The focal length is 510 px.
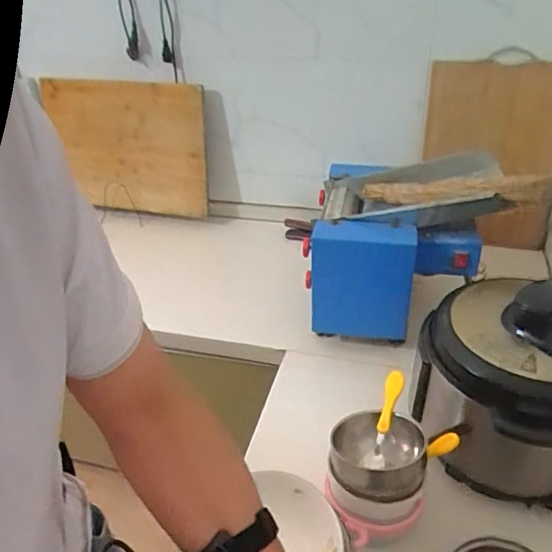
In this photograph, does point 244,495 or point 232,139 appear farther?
point 232,139

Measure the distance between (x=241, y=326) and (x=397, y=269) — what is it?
1.888ft

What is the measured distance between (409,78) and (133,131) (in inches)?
28.09

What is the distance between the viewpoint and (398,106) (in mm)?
1233

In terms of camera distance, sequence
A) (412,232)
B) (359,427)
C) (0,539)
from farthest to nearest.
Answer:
(412,232)
(359,427)
(0,539)

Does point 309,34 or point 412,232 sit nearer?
point 412,232

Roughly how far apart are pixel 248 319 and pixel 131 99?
0.644 m

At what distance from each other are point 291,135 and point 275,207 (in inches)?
9.35

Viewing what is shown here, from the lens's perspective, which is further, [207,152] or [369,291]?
[207,152]

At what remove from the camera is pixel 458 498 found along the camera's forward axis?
0.737 m

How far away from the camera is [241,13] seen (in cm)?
120.0

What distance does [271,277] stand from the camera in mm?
1422

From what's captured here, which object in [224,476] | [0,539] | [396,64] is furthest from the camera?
[396,64]

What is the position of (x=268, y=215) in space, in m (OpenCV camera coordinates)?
(-0.021, -0.172, 1.450)

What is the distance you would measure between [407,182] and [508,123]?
1.338ft

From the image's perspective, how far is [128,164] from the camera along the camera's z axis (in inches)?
55.88

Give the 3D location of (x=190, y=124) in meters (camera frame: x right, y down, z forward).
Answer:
(-0.217, -0.387, 1.299)

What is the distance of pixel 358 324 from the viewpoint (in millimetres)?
1004

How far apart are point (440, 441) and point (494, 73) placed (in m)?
0.803

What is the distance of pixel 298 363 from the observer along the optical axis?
104.8 cm

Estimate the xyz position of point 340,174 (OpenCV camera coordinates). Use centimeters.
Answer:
(14.0, -21.8, 109.7)

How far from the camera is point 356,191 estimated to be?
109.4 centimetres

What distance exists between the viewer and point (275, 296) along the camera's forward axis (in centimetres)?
138.3
